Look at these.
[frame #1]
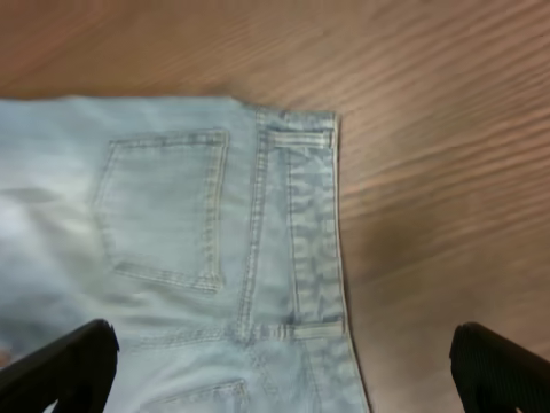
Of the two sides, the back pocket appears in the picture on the left.
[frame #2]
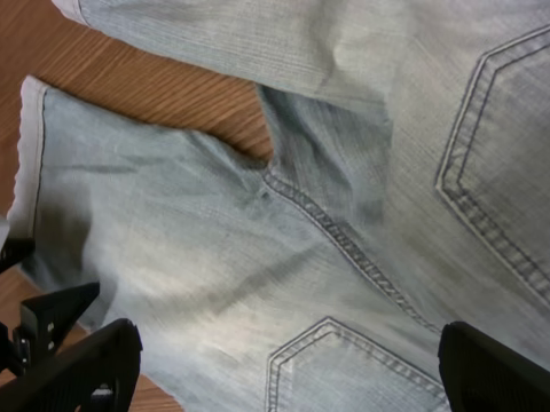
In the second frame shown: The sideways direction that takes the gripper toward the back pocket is right.
